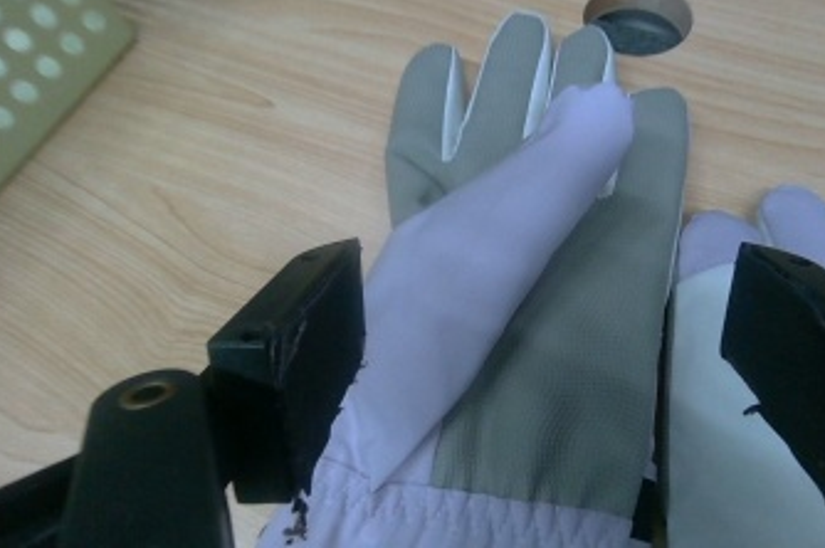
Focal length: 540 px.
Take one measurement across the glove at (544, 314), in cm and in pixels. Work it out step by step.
Actual span ≈ 9.1 cm
Edge pixels: (372, 272), (658, 342)
Span in the image = √((658 − 372)² + (342 − 272)²) = 294 px
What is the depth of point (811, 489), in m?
0.130
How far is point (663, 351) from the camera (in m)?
0.164
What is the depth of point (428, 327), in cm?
15.3
